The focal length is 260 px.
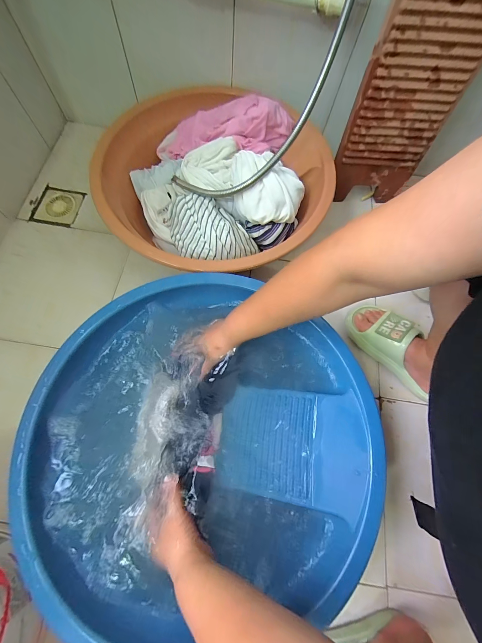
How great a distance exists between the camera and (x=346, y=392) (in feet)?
1.300

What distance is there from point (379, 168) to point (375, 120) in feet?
0.381

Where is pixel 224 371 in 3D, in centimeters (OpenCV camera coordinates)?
(-2.7, 8.0, 41.8)

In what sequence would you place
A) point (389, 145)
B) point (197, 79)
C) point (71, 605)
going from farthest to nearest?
point (197, 79)
point (389, 145)
point (71, 605)

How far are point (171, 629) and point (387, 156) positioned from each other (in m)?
0.907

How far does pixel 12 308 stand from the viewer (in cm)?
56.9

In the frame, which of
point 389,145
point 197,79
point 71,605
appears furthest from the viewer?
point 197,79

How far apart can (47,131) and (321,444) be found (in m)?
1.021

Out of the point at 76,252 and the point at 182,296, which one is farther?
the point at 76,252

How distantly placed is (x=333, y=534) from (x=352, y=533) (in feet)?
0.080

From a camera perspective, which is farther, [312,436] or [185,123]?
[185,123]

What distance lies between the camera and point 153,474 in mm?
360

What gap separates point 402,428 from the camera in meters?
0.521

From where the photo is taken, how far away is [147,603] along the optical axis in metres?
0.320

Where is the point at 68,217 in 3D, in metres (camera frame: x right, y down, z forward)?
(-0.445, -0.269, 0.665)

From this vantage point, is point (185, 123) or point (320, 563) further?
point (185, 123)

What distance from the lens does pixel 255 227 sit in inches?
21.46

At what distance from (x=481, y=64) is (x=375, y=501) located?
29.68 inches

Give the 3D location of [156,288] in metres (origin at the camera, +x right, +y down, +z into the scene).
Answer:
(-0.140, -0.055, 0.430)

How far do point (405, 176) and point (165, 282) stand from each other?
655 mm

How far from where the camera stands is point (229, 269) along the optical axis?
1.493 ft

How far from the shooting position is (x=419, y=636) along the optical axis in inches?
14.60

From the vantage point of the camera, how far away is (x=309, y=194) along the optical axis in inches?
22.49
